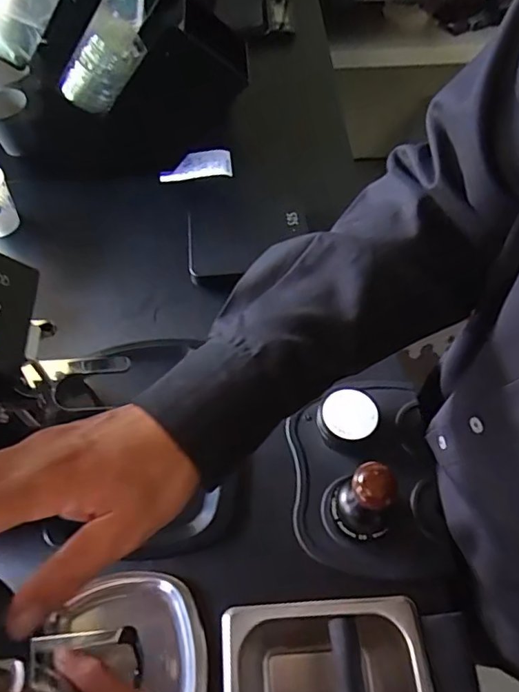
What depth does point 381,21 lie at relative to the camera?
127.0cm

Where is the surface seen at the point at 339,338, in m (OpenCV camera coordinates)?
(0.049, -0.005, 0.319)

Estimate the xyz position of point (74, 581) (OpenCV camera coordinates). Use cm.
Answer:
(-9.0, 11.4, 24.7)

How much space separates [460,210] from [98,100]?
1.694 feet

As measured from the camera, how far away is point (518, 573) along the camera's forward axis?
361 millimetres

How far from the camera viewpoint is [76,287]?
67.8 centimetres

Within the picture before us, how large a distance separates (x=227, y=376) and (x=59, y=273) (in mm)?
486

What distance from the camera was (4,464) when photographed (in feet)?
0.839

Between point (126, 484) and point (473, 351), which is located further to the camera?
point (473, 351)

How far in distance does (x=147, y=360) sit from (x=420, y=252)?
36.1cm

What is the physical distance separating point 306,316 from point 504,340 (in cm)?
12.1

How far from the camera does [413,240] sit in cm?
34.0

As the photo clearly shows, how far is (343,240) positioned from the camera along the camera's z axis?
342 mm

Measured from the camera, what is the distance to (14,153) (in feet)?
2.533

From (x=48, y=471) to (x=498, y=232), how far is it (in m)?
0.305

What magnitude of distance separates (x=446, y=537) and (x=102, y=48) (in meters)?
0.663

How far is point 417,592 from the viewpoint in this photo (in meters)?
0.479

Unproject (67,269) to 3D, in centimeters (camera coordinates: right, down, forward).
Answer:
(-26.4, -10.4, 70.2)

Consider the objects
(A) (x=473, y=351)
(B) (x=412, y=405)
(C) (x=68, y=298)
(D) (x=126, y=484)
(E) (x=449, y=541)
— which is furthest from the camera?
(C) (x=68, y=298)

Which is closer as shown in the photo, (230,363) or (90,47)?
(230,363)

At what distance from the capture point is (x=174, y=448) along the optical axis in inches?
10.55

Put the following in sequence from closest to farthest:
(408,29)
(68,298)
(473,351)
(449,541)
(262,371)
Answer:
(262,371), (473,351), (449,541), (68,298), (408,29)
